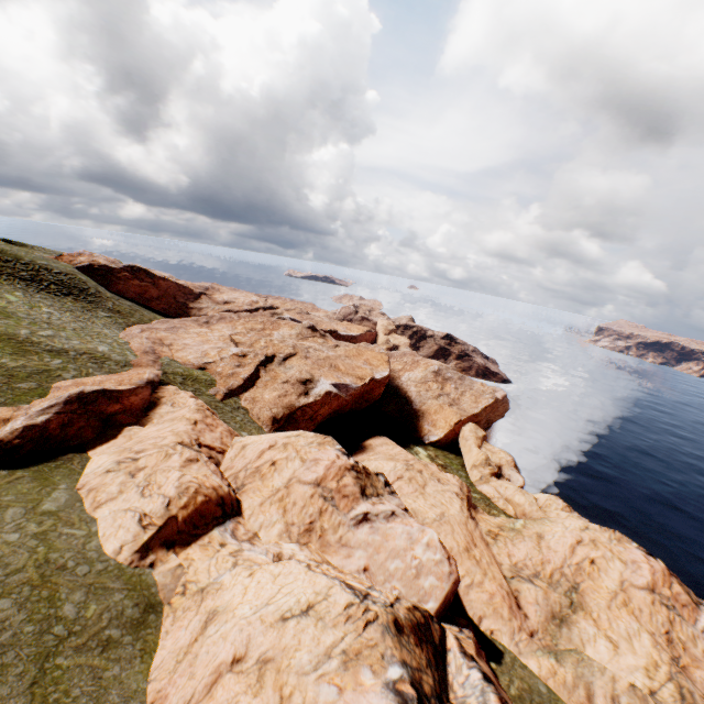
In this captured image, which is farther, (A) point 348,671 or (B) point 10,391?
(B) point 10,391

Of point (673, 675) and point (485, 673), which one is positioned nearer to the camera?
point (485, 673)

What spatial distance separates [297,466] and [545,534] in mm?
22184

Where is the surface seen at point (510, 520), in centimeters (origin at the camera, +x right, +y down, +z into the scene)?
(1470, 1562, 3256)

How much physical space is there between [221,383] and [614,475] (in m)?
64.2

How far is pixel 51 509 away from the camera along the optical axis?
18.1m

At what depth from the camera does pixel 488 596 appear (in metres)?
23.8

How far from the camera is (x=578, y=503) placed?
4950 cm

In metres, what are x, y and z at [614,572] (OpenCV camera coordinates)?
(19.73, 16.58, 26.47)

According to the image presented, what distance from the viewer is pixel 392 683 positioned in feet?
34.3

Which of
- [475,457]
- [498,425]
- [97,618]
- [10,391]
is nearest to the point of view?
[97,618]

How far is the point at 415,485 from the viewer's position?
33438mm

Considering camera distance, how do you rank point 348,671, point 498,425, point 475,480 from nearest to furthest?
point 348,671 → point 475,480 → point 498,425

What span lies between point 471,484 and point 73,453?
137ft

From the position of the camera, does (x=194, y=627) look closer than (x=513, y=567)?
Yes

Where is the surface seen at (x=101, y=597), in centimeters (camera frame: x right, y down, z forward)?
(-1033, 1015, 1453)

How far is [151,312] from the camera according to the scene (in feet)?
205

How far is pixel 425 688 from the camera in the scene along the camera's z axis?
1120cm

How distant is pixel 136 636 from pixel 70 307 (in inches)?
1838

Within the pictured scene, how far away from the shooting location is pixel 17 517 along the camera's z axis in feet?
55.1

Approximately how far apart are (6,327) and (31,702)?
3470 cm

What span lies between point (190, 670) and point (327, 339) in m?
59.7

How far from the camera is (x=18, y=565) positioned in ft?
47.1
